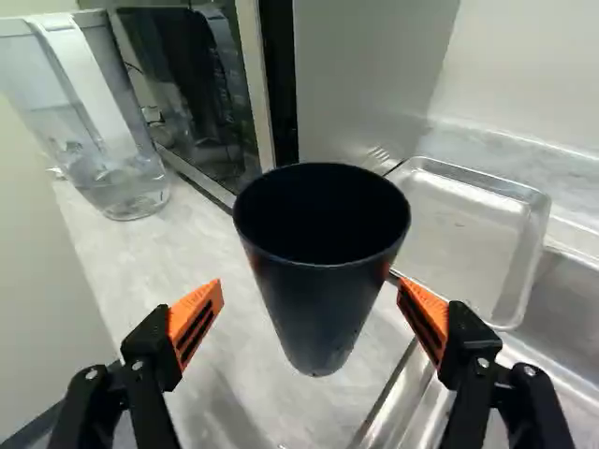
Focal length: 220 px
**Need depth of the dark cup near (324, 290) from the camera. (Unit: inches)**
Approx. 4 in.

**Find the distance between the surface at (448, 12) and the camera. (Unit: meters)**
Approx. 0.30 m.

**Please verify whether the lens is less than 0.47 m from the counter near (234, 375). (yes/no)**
Yes.

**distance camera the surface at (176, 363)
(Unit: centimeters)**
Approx. 12 cm.

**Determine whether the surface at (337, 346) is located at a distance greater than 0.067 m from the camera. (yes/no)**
Yes.

